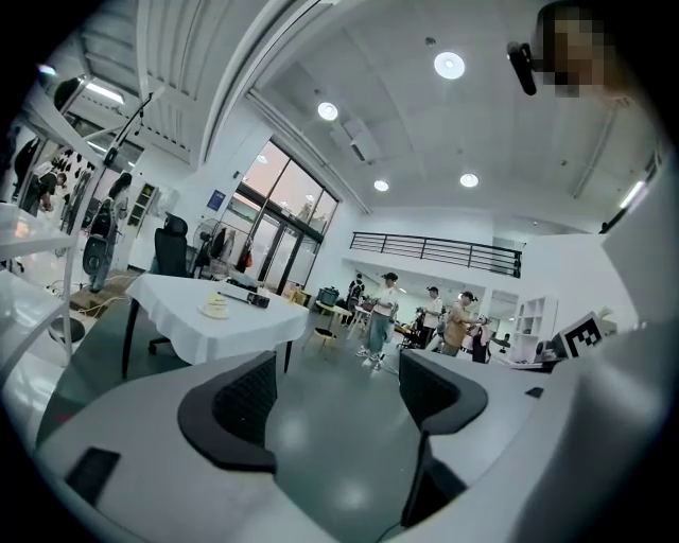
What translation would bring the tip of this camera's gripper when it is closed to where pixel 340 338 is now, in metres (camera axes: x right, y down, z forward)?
(-0.013, 1.505, 3.366)

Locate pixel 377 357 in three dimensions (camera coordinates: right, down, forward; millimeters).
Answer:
(728, 1729, 2889)

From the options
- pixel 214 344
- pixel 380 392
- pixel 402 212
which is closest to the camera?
pixel 214 344

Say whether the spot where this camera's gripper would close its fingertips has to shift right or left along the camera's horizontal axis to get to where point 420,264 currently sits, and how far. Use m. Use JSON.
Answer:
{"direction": "right", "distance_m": 2.601}

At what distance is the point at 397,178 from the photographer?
522.5cm

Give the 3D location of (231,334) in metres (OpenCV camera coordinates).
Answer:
(-0.402, 0.238, 0.504)

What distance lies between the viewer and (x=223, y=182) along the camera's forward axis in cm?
311.8

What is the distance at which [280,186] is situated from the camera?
4.60 m

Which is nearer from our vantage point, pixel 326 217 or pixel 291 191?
pixel 291 191

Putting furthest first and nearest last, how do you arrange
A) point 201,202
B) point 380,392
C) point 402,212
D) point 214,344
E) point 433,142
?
point 402,212 → point 433,142 → point 201,202 → point 380,392 → point 214,344

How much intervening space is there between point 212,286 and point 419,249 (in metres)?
5.64

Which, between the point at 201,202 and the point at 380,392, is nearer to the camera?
the point at 380,392

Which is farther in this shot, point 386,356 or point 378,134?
point 378,134

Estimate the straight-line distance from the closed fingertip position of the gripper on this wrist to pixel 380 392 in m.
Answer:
2.25

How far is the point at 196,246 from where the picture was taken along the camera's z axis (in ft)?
9.71

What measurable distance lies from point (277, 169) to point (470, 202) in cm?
663.1

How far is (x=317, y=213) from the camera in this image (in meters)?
5.95

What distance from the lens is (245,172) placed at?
11.348ft

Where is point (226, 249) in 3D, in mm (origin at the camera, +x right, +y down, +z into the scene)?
(-2727, -502, 3353)

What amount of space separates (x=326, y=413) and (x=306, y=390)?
31.0 centimetres

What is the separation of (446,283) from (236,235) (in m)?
6.44

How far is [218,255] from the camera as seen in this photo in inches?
127.18

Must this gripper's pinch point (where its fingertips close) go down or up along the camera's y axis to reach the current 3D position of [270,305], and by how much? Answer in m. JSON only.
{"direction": "down", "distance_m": 0.203}

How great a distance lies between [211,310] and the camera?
55.7 centimetres

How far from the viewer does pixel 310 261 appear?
605.6cm

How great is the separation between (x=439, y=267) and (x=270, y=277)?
535.3 cm

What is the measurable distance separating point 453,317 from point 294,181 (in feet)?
19.04
